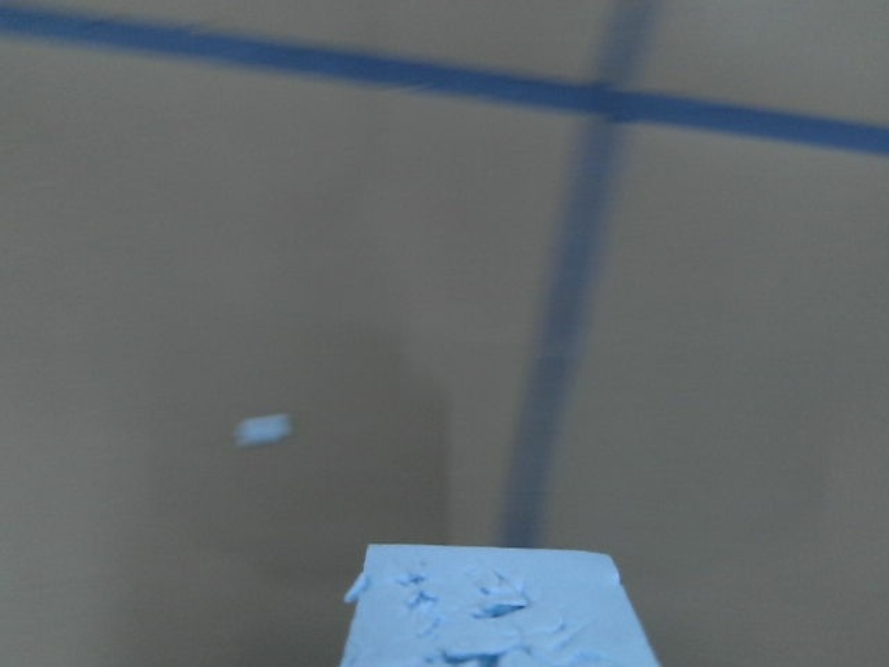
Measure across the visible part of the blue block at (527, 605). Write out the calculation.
Real size ≈ 5.7 cm
Opposite edges: (357, 605), (631, 605)
Apparent size = 631 - 357 = 274 px
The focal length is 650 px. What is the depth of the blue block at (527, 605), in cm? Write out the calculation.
Distance from the camera = focal length * real size / apparent size = 650 * 5.7 / 274 = 13.5 cm
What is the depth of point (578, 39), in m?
0.193
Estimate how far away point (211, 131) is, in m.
0.192
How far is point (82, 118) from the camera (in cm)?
19.1
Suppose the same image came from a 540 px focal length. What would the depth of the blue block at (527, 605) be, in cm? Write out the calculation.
Distance from the camera = focal length * real size / apparent size = 540 * 5.7 / 274 = 11.2 cm
